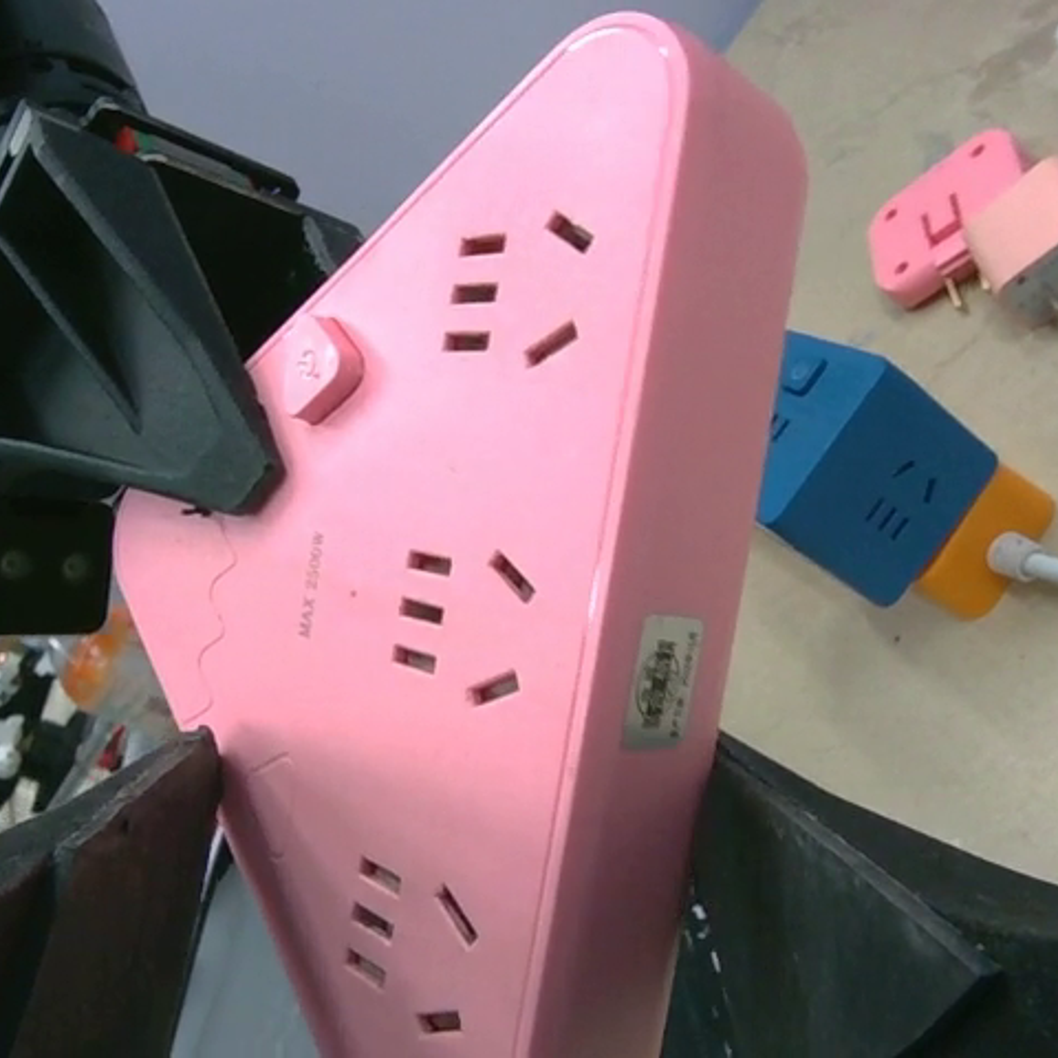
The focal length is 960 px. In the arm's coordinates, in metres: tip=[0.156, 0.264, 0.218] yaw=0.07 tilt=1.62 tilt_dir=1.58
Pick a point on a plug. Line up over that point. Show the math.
Plug: at (1041, 232)
Where the gripper would land: (453, 710)
Error right in the picture: about 0.101 m
Error up in the picture: about 0.220 m
Picture right, in the arm's axes = (cos(yaw), sin(yaw)) = (cos(0.07), sin(0.07)) = (0.998, 0.070)
Picture up, in the arm's axes = (-sin(yaw), cos(yaw)) = (-0.070, 0.998)
Move = error right * picture right + error up * picture up = 0.101 * (0.998, 0.070) + 0.220 * (-0.070, 0.998) = (0.085, 0.227) m
Target = tip + move = (0.156, 0.264) + (0.085, 0.227) = (0.241, 0.491) m
Distance to move = sqrt(0.085^2 + 0.227^2) = 0.242 m
Lined up before the move (within 0.02 m)? 0.242 >= 0.02, so no
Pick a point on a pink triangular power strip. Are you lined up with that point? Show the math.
Pink triangular power strip: at (437, 640)
Where the gripper would land: (453, 710)
Error right in the picture: about 0.025 m
Error up in the picture: about -0.014 m (measured parallel to the ground, though from here the point appears above the landing spot)
Picture right, in the arm's axes = (cos(yaw), sin(yaw)) = (cos(0.07), sin(0.07)) = (0.998, 0.070)
Picture up, in the arm's axes = (-sin(yaw), cos(yaw)) = (-0.070, 0.998)
Move = error right * picture right + error up * picture up = 0.025 * (0.998, 0.070) + (-0.014) * (-0.070, 0.998) = (0.026, -0.012) m
Target = tip + move = (0.156, 0.264) + (0.026, -0.012) = (0.182, 0.252) m
Distance to move = sqrt(0.026^2 + (-0.012)^2) = 0.029 m
Lined up (within 0.02 m)? 0.029 >= 0.02, so no
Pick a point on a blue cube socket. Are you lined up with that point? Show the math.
Blue cube socket: at (878, 468)
Where the gripper would land: (453, 710)
Error right in the picture: about 0.029 m
Error up in the picture: about 0.131 m
Picture right, in the arm's axes = (cos(yaw), sin(yaw)) = (cos(0.07), sin(0.07)) = (0.998, 0.070)
Picture up, in the arm's axes = (-sin(yaw), cos(yaw)) = (-0.070, 0.998)
Move = error right * picture right + error up * picture up = 0.029 * (0.998, 0.070) + 0.131 * (-0.070, 0.998) = (0.020, 0.133) m
Target = tip + move = (0.156, 0.264) + (0.020, 0.133) = (0.176, 0.397) m
Distance to move = sqrt(0.020^2 + 0.133^2) = 0.134 m
Lined up (within 0.02 m)? 0.134 >= 0.02, so no
